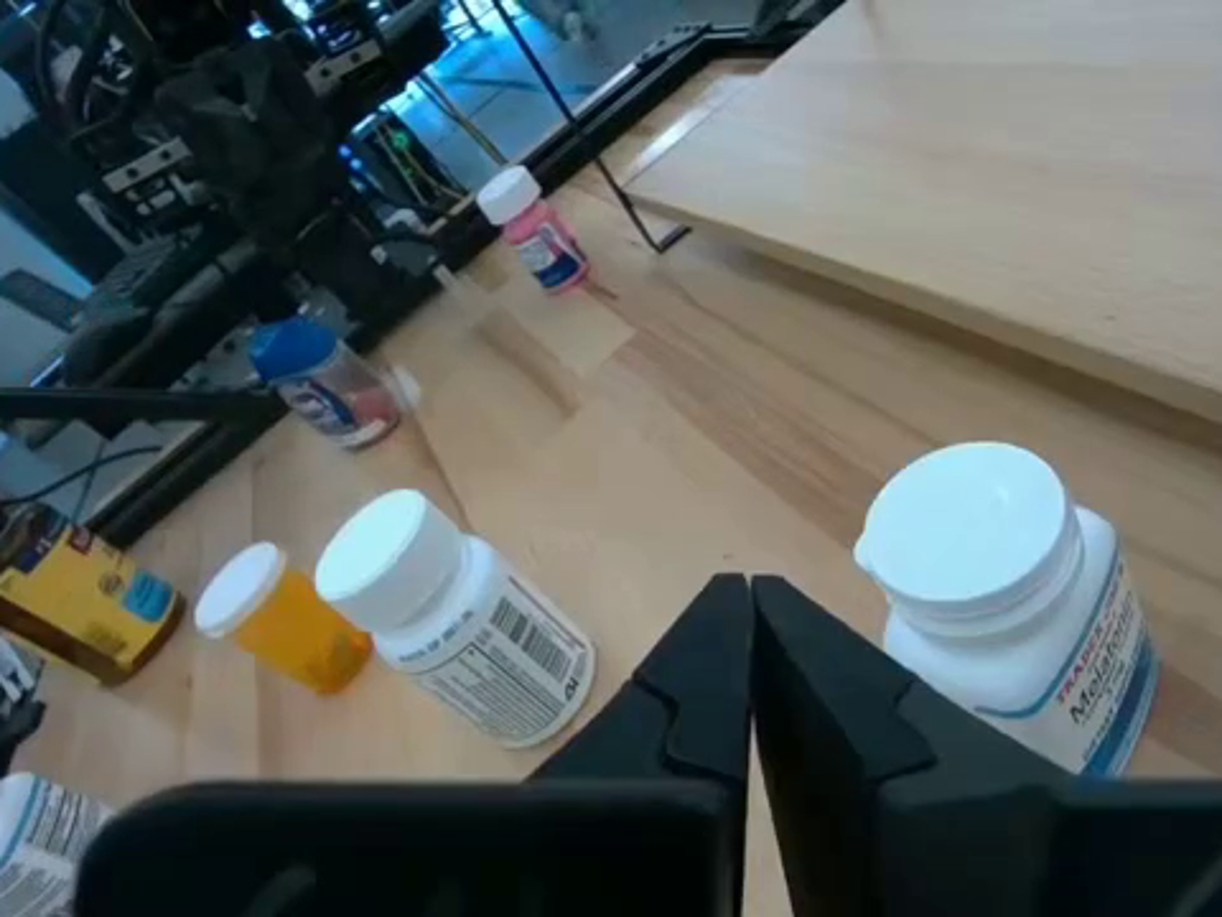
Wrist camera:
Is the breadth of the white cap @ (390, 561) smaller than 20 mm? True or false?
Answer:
False.
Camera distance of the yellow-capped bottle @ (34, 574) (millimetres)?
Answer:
467 mm.
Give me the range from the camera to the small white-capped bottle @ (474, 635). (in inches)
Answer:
10.3 in.
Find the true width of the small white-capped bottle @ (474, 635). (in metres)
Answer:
0.045 m.
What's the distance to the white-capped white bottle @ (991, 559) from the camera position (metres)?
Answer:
0.151 m.
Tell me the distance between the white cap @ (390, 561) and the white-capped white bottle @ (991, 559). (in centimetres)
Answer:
16.9 cm.
